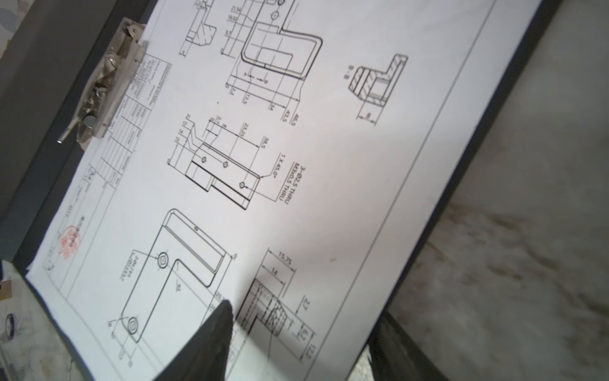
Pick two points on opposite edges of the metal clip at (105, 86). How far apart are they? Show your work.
Real size ≈ 10.1 cm
Edge pixels: (78, 142), (138, 23)
Size in pixels = √((138 − 78)² + (142 − 23)²) = 133 px
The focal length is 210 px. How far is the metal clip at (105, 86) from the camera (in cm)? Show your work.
Distance from the camera = focal length × real size / size in pixels = 210 × 10.1 / 133 = 15.9 cm
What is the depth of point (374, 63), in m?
0.092
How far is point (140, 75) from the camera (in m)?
0.157
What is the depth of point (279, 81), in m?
0.110
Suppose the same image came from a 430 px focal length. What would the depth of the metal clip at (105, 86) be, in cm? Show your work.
Distance from the camera = focal length × real size / size in pixels = 430 × 10.1 / 133 = 32.7 cm
